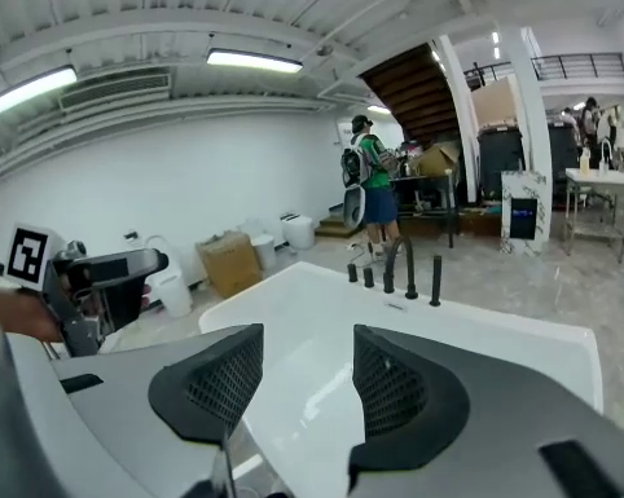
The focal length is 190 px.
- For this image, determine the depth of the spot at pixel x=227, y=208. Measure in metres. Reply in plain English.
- The camera sees the spot at pixel x=227, y=208 at a depth of 2.872 metres.
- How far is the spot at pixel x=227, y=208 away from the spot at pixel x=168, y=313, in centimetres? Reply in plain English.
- The actual distance between the spot at pixel x=227, y=208 and the spot at pixel x=168, y=313 is close to 172.6 centimetres.
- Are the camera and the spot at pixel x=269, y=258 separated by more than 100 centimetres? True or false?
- true
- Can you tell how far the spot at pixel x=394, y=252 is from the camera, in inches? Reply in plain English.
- The z-distance from the camera to the spot at pixel x=394, y=252 is 22.4 inches.
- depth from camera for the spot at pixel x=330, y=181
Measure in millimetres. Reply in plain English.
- The camera is separated from the spot at pixel x=330, y=181 by 4268 millimetres.
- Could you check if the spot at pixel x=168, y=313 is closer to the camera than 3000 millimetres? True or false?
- true
